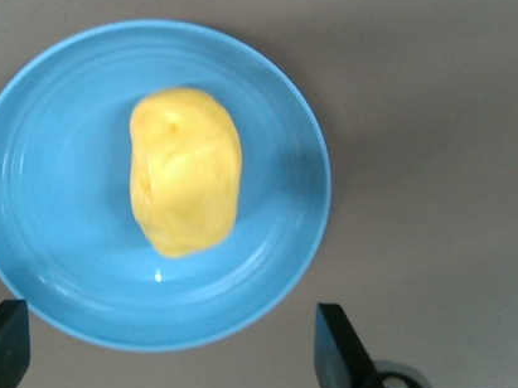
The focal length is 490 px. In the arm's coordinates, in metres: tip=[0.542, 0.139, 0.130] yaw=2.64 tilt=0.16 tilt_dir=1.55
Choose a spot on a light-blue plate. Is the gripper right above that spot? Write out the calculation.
Light-blue plate: pixel (63, 241)
Where the gripper would land: (172, 215)
Offset right in the picture ≈ -0.066 m
Offset up in the picture ≈ -0.035 m
Picture right, in the arm's axes = (cos(yaw), sin(yaw)) = (cos(2.64), sin(2.64)) = (-0.877, 0.481)
Picture up, in the arm's axes = (-sin(yaw), cos(yaw)) = (-0.481, -0.877)
Move = offset right × picture right + offset up × picture up = -0.066 × (-0.877, 0.481) + (-0.035) × (-0.481, -0.877) = (0.075, -0.001) m
Goal = tip + move = (0.542, 0.139) + (0.075, -0.001) = (0.617, 0.138) m
Distance to move = √(0.075² + (-0.001)²) = 0.075 m
Lined up (within 0.02 m)? 0.075 ≥ 0.02, so no
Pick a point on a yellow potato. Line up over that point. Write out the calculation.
Yellow potato: pixel (187, 151)
Where the gripper would land: (172, 215)
Offset right in the picture ≈ 0.008 m
Offset up in the picture ≈ 0.032 m
Picture right, in the arm's axes = (cos(yaw), sin(yaw)) = (cos(2.64), sin(2.64)) = (-0.877, 0.481)
Picture up, in the arm's axes = (-sin(yaw), cos(yaw)) = (-0.481, -0.877)
Move = offset right × picture right + offset up × picture up = 0.008 × (-0.877, 0.481) + 0.032 × (-0.481, -0.877) = (-0.022, -0.024) m
Goal = tip + move = (0.542, 0.139) + (-0.022, -0.024) = (0.520, 0.115) m
Distance to move = √((-0.022)² + (-0.024)²) = 0.033 m
Lined up before moving (within 0.02 m)? 0.033 ≥ 0.02, so no
